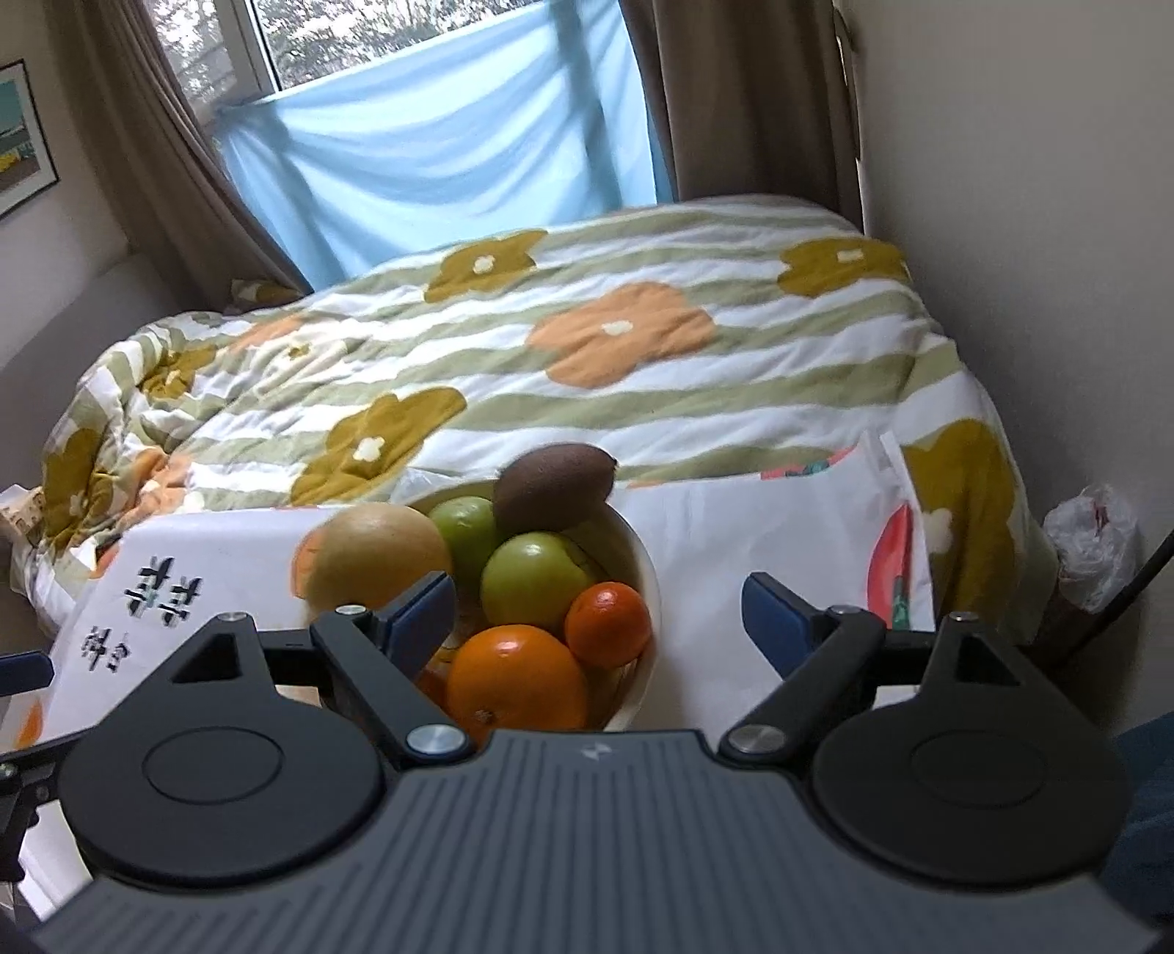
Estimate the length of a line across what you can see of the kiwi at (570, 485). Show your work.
True size: about 6.1 cm
Edge pixels: (493, 493), (613, 482)
Size in pixels = sqrt((613 - 493)^2 + (493 - 482)^2) = 121 px
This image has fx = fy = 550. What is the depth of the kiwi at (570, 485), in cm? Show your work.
Distance from the camera = focal length * true size / size in pixels = 550 * 6.1 / 121 = 27.7 cm
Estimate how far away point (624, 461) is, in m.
0.629
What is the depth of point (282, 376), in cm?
101.8
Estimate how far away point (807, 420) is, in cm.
58.9
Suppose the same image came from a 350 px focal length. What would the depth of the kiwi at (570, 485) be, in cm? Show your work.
Distance from the camera = focal length * true size / size in pixels = 350 * 6.1 / 121 = 17.6 cm
